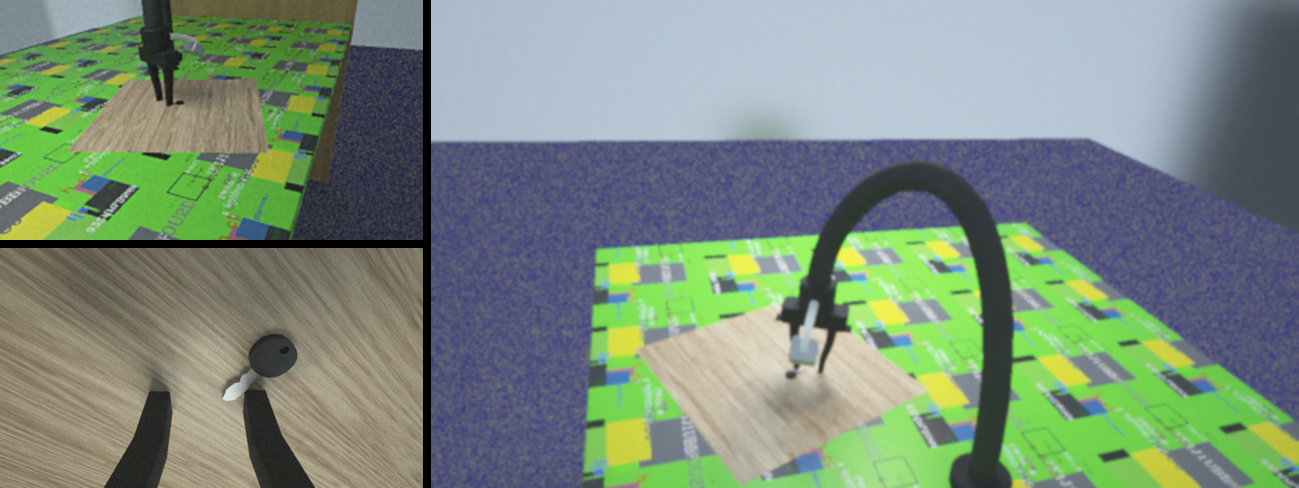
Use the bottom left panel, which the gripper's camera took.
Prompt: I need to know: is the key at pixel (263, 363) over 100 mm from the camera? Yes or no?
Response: Yes

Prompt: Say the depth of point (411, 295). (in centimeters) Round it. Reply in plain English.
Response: From where the picture was taken, point (411, 295) is about 11 cm away.

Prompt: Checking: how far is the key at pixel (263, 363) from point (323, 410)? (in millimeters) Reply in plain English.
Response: In the real scene, the key at pixel (263, 363) and point (323, 410) are separated by 48 mm, point to point.

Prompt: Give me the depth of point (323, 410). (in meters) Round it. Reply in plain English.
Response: The range from the camera to point (323, 410) is 0.14 m.

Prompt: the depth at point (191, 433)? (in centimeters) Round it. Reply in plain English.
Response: Point (191, 433) appears at a camera distance of 15 cm.

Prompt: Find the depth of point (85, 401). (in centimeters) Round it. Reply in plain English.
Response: From the lens, point (85, 401) is about 13 cm away.

